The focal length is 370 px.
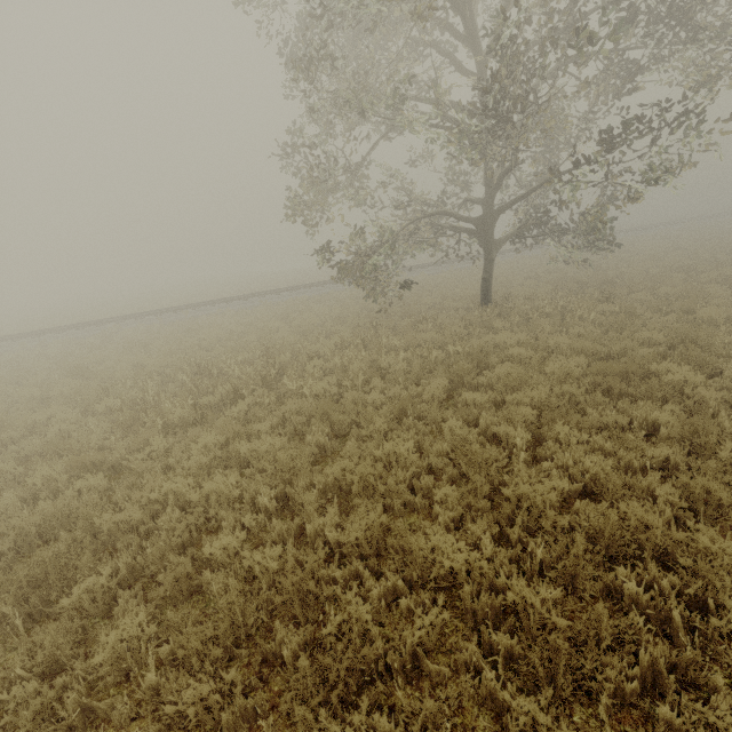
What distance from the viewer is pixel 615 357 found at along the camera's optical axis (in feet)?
28.9

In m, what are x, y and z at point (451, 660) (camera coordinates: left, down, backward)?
(-0.77, 2.67, -3.32)

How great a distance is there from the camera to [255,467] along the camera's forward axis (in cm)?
627

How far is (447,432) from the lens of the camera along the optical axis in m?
6.38

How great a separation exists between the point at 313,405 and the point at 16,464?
604 centimetres

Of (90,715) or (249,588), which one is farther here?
(249,588)

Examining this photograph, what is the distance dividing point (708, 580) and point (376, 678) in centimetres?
317

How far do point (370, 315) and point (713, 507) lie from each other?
485 inches

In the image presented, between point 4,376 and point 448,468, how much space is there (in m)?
16.5

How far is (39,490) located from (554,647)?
8.30 metres

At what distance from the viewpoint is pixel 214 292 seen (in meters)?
33.6

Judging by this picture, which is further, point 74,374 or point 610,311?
point 74,374

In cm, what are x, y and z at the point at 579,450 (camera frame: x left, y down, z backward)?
(-308, 121, -529)

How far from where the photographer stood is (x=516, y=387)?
760 centimetres

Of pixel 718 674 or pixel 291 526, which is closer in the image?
pixel 718 674

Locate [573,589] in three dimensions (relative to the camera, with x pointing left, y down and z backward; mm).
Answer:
(-2173, 2341, -3832)

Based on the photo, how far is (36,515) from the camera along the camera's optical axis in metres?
5.29

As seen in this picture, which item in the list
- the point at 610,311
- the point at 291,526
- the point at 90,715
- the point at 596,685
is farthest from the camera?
the point at 610,311

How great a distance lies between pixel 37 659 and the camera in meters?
3.52

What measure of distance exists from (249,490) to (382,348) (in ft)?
17.8

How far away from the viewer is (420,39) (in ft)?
42.0

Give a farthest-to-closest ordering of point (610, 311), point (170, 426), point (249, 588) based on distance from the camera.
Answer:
point (610, 311)
point (170, 426)
point (249, 588)

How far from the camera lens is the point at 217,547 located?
4.38m
